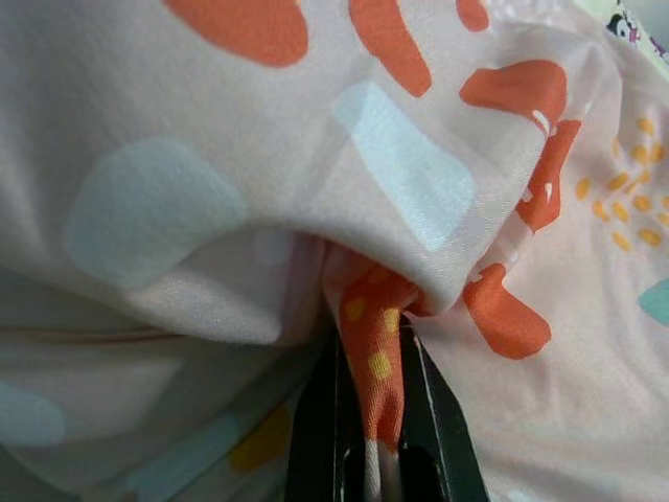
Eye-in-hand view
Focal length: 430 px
Need depth of the spot at (113, 478) from the camera. No need to be exact.
8 centimetres.
Give the depth of the spot at (282, 419) relative to the camera. No need to be exact.
9 centimetres.
Depth of the spot at (430, 55) from the viewer? No need to be exact.
9 centimetres.
Which one is closer up, the spot at (179, 191) or the spot at (181, 387)?
The spot at (179, 191).
Give me the depth of the spot at (544, 281). No need to be exact.
12 centimetres.
